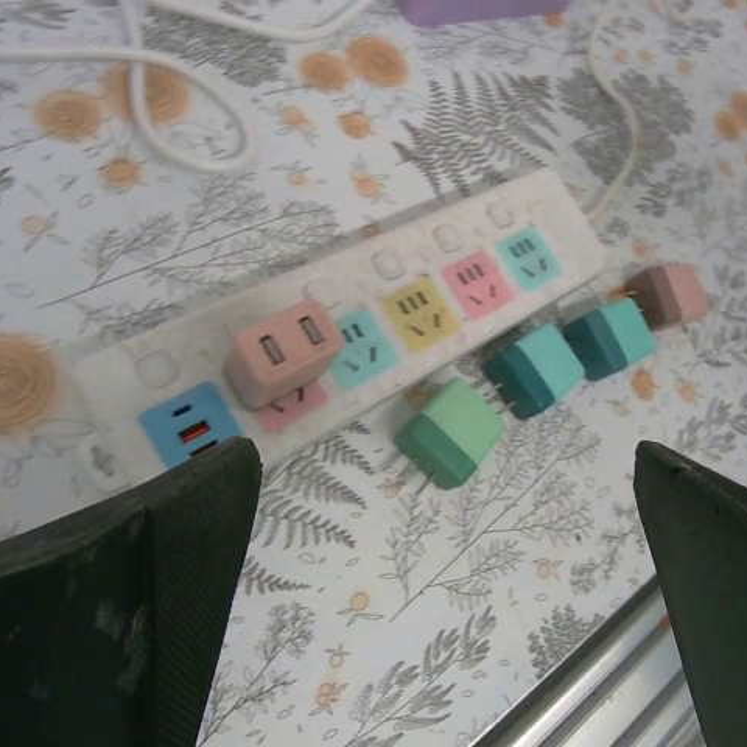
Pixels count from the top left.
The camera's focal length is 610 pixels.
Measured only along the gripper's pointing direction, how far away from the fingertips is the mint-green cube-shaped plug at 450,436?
Approx. 10 centimeters

